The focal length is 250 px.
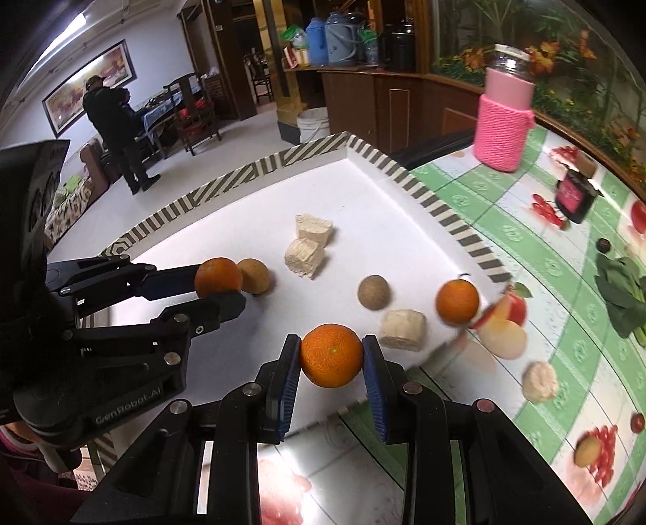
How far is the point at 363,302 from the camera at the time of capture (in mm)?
165

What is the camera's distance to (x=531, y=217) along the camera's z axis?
0.698ft

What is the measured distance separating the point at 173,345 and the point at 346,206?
18.4cm

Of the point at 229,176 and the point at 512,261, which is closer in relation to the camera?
the point at 512,261

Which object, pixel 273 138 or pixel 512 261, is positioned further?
pixel 273 138

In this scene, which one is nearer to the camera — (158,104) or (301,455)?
(301,455)

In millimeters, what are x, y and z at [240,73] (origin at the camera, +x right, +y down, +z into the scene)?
(-1208, -2779, 2362)

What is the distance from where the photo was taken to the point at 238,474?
41 mm

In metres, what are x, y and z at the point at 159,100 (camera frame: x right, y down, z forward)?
(-2.217, -2.317, 2.025)

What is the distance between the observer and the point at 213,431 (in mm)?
62

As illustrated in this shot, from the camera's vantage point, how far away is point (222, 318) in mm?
132

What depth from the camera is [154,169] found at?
2.404 meters

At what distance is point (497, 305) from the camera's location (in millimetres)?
163

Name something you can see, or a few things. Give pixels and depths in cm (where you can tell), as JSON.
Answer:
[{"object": "yellowish fruit", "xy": [585, 451]}, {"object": "tan fruit", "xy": [253, 275], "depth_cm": 16.9}]

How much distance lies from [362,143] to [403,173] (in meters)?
0.062

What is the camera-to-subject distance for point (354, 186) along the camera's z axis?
0.781ft

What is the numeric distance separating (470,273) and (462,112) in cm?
115.1

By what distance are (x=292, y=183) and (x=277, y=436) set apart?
0.779ft
